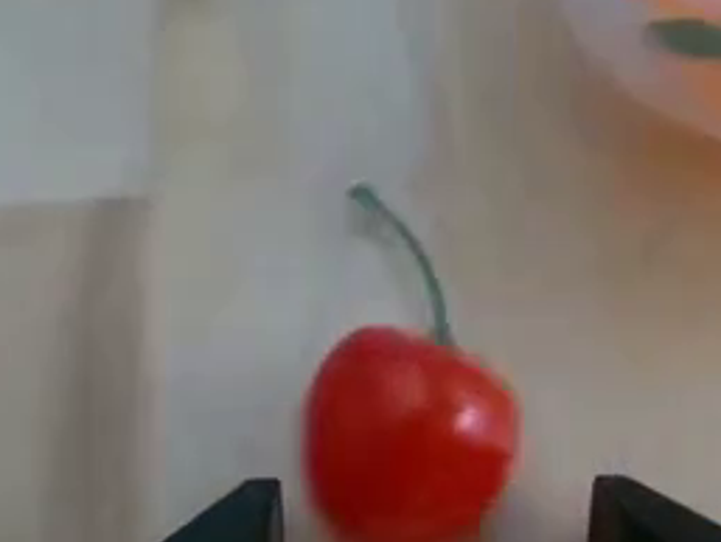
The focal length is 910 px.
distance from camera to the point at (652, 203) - 13.8 cm.
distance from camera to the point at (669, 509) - 9.4 cm.
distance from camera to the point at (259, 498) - 9.5 cm.
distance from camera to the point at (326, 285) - 13.0 cm.
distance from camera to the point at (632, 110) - 14.6 cm.
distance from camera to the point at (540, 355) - 12.5 cm.
